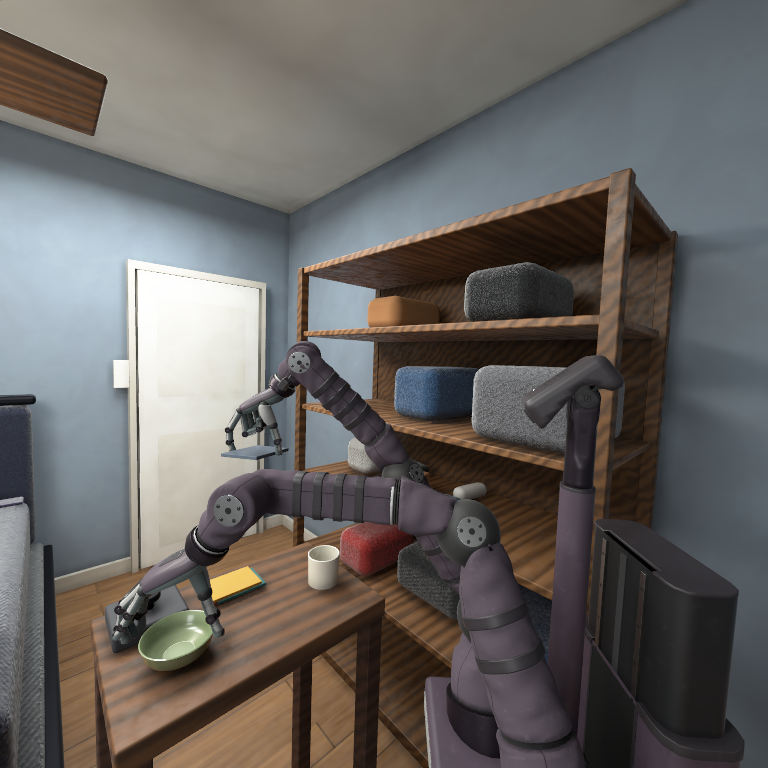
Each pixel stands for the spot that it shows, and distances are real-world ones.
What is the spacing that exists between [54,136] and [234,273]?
1182 millimetres

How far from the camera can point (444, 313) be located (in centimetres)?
189.3

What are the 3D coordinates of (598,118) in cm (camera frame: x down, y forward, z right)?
(-101.2, 139.3, 81.7)

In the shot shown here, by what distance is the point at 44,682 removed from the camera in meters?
1.268

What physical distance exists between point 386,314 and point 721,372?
3.943 feet

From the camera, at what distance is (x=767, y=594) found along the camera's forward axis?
109.3 centimetres

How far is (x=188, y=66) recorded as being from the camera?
1543 mm

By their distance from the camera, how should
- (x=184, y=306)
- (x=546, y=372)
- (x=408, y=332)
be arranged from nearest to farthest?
(x=546, y=372)
(x=408, y=332)
(x=184, y=306)

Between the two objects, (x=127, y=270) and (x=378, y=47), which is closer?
(x=378, y=47)

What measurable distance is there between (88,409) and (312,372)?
2.292 m

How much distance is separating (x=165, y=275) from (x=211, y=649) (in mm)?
2389

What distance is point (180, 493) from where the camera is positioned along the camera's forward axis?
8.632ft

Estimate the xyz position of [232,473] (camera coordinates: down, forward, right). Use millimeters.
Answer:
(705, 2877, -1193)

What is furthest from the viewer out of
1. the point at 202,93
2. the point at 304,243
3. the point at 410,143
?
the point at 304,243

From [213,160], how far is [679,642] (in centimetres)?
291.0

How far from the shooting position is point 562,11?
124.5 cm

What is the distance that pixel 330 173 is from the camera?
2404 millimetres

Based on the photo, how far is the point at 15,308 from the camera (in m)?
2.046

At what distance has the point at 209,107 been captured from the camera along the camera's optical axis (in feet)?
5.895

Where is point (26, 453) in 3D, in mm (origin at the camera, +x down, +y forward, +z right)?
(377, 1981, -1938)

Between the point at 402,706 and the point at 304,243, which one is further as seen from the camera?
the point at 304,243

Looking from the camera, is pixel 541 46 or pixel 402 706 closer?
pixel 541 46

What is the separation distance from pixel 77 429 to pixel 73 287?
868 mm
